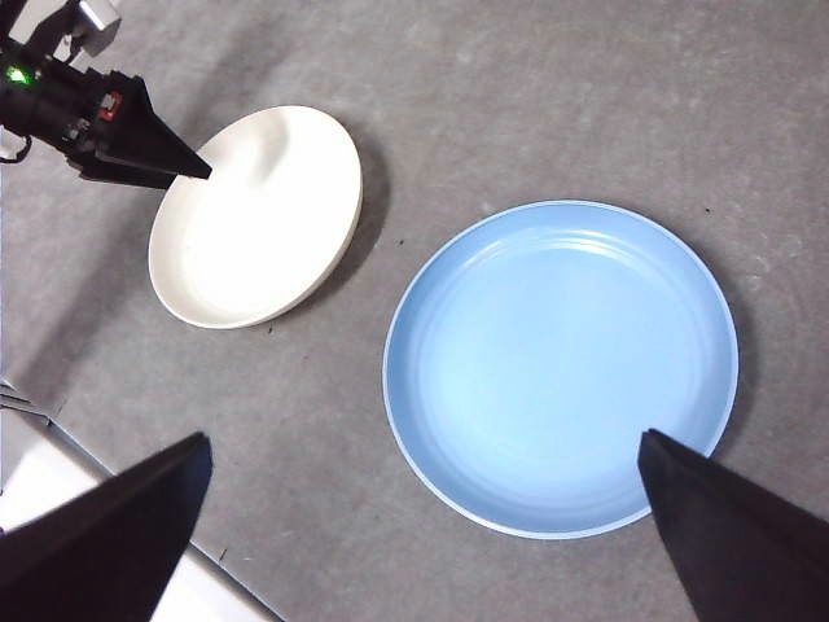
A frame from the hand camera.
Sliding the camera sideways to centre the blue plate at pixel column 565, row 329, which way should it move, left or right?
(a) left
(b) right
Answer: (b) right
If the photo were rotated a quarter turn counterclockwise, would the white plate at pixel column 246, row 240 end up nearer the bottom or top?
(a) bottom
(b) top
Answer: (a) bottom
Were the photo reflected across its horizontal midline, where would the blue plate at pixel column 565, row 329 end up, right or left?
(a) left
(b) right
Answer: (b) right
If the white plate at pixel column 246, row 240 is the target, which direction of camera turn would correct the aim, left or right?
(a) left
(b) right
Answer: (a) left
